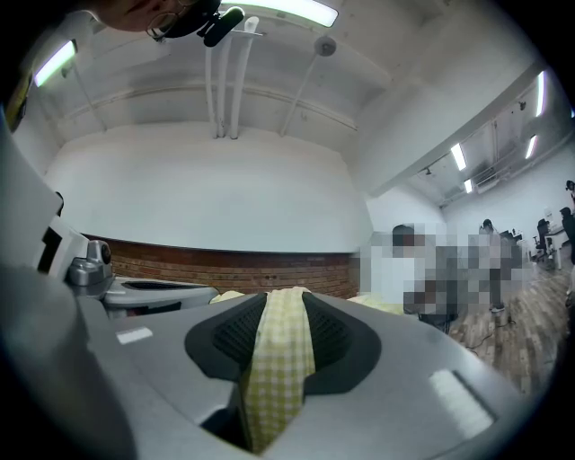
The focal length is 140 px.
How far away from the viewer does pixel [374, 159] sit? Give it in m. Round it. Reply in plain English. 1.5m.
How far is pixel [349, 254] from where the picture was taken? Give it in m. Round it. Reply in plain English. Roughly 1.7m.
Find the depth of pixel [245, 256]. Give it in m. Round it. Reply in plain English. That's 1.2m.
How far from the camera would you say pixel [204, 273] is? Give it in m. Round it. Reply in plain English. 1.1m or so.
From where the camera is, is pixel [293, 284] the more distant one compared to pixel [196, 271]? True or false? true
